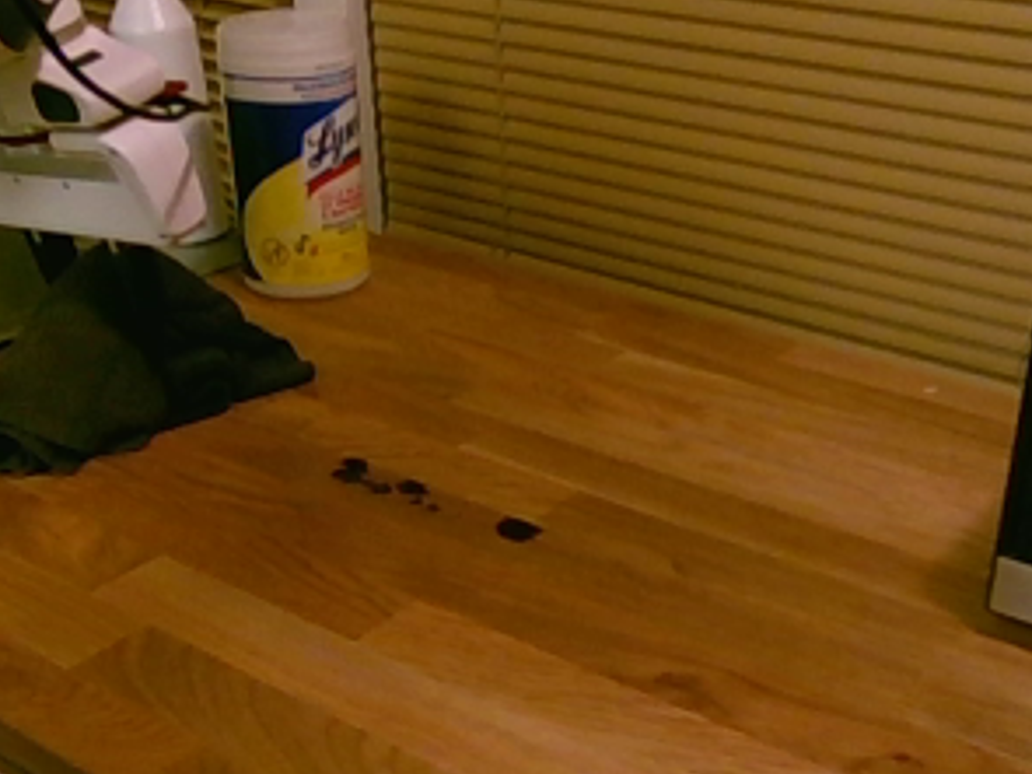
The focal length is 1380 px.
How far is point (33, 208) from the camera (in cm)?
87.6
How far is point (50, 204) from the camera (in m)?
0.86
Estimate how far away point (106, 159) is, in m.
0.82
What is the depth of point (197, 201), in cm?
83.5
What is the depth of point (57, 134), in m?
0.81
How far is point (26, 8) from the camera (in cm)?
70.3
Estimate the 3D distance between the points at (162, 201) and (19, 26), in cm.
13.1
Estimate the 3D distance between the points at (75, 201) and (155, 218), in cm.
7.0
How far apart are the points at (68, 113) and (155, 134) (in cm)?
4.9
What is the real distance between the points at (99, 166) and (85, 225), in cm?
4.9
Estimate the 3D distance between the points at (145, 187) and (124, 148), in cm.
2.4
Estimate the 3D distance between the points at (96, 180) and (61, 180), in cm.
3.2
